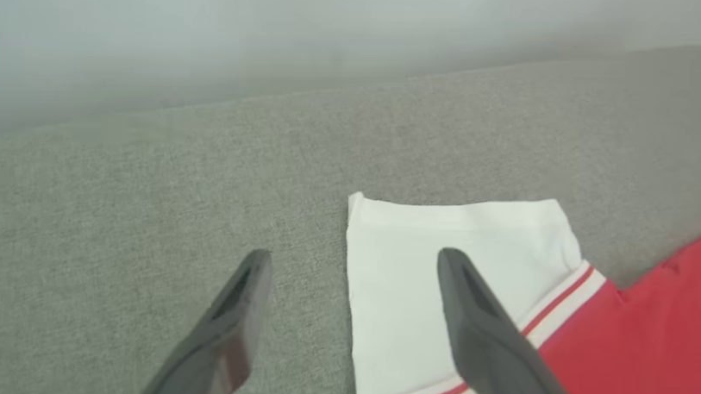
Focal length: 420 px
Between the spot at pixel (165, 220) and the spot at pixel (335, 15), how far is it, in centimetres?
They're about 25.9 cm apart.
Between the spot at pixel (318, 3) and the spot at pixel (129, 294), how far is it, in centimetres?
They're about 28.9 cm apart.
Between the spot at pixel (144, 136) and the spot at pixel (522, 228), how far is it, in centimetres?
They're about 23.1 cm apart.
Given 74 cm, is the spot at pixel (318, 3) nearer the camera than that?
yes
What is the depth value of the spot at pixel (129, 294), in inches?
Looks like 7.7 in.
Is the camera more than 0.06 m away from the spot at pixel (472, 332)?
yes
